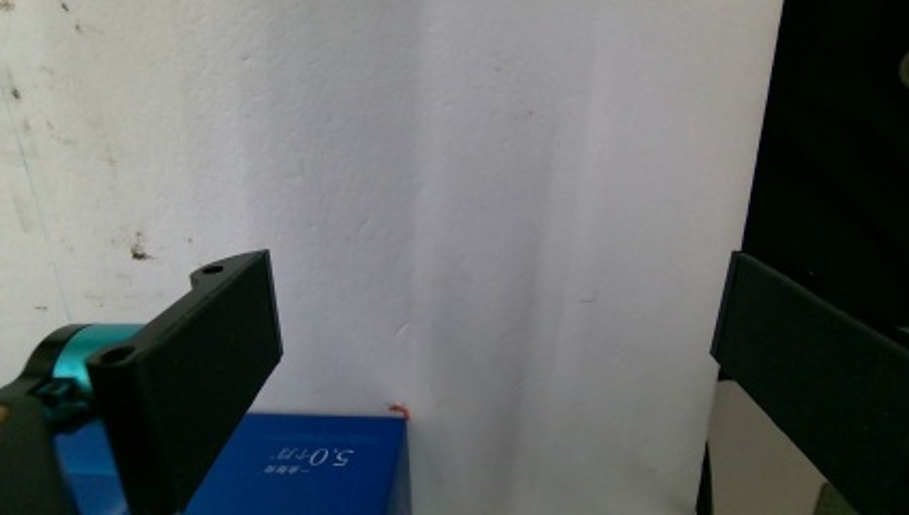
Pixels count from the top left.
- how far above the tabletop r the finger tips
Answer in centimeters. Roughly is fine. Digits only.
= 8
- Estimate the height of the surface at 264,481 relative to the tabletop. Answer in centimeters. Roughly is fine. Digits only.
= 4
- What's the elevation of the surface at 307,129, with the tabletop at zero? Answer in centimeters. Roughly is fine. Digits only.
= 0
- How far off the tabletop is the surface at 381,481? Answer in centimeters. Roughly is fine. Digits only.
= 4
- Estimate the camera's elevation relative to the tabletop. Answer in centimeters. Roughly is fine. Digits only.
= 19
